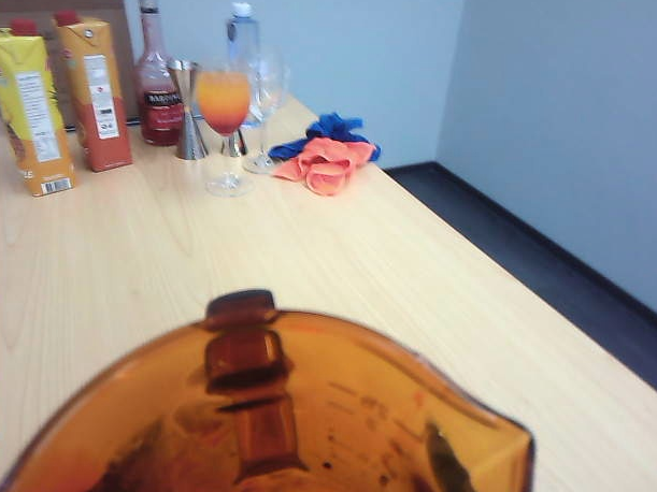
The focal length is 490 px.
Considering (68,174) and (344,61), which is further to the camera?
(344,61)

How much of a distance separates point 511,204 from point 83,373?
1.999 metres

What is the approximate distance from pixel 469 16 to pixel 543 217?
0.966m

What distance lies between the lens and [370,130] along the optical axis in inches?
92.51

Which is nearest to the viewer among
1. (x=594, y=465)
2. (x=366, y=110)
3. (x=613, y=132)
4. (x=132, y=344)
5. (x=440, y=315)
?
(x=594, y=465)

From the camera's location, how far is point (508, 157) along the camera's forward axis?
2.121m

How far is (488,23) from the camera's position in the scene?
2.073m

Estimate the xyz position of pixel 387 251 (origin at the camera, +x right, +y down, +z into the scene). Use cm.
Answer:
(8.3, 0.8, 68.0)

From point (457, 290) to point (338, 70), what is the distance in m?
1.713

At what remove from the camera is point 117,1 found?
91.6 cm

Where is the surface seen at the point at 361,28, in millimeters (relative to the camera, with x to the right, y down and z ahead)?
(141, -919, 2060)

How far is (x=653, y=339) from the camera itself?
1630 mm

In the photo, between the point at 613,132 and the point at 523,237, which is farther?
the point at 523,237

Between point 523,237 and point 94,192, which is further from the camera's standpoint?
point 523,237

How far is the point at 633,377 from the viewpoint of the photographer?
0.503 m

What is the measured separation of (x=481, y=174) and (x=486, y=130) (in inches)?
8.24

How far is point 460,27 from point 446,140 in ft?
1.753

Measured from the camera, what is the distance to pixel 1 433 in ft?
1.410

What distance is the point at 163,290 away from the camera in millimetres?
594

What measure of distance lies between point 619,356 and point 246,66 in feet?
4.764

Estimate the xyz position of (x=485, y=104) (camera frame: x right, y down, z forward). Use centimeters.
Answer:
(70.8, -63.8, 219.2)

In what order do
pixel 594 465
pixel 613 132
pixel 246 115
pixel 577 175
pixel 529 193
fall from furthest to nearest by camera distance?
pixel 529 193
pixel 577 175
pixel 613 132
pixel 246 115
pixel 594 465

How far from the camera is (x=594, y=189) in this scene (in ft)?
5.713
